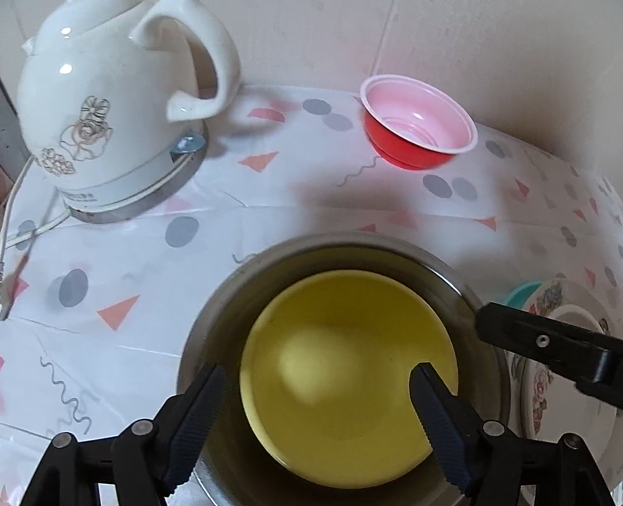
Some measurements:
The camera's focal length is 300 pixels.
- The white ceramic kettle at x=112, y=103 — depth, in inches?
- about 5.1 in
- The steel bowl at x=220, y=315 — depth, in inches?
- about 5.1 in
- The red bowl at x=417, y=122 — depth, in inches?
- about 10.7 in
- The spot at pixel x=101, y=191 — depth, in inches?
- about 6.8 in
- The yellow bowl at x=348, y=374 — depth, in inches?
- about 6.3 in
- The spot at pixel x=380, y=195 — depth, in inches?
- about 9.1 in
